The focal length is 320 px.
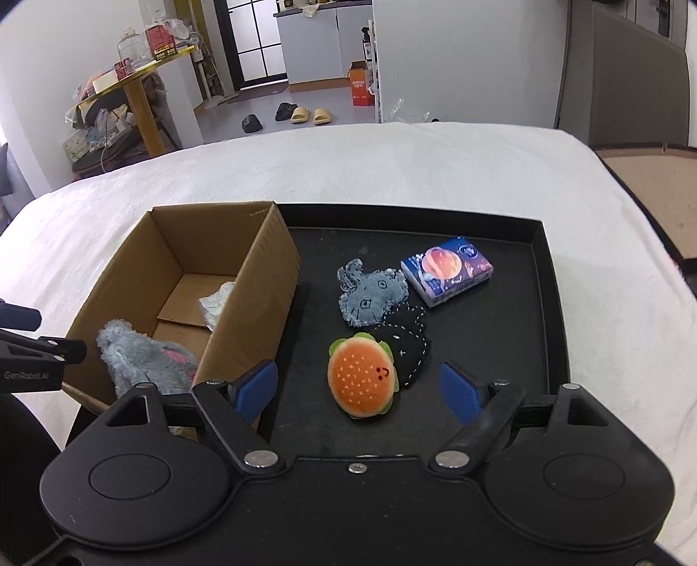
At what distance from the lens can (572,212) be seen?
358 millimetres

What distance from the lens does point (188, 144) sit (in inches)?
61.33

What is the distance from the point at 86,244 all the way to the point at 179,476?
655 mm

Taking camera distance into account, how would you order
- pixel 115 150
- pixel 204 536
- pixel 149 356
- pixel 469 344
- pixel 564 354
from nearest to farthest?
pixel 204 536
pixel 149 356
pixel 564 354
pixel 469 344
pixel 115 150

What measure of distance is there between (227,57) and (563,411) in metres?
3.50

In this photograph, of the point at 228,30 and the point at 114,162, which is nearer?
the point at 114,162

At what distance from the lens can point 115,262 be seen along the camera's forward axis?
0.767ft

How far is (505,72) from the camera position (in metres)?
1.15

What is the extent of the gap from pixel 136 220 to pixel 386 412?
1.755 feet

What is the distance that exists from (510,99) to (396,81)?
1.845ft

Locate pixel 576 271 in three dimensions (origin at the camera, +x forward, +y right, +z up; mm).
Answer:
(294, 237, 17)

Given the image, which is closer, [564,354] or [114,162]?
[564,354]

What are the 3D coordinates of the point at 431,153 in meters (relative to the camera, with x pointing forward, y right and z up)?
(0.492, 0.119, 0.219)

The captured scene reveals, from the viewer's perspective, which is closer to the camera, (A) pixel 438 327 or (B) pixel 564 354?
(B) pixel 564 354

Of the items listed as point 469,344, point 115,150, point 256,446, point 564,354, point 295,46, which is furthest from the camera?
point 295,46

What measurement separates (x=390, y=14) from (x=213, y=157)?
1098mm

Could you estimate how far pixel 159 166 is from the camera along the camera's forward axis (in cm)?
61.9

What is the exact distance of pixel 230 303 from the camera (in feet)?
0.63

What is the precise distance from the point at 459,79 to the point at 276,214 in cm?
142.6

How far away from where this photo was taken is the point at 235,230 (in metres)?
0.28

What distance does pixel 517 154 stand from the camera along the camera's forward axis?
471 mm

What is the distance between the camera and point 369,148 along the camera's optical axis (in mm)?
524

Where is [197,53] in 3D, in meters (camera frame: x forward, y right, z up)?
(2.105, -1.462, 2.129)
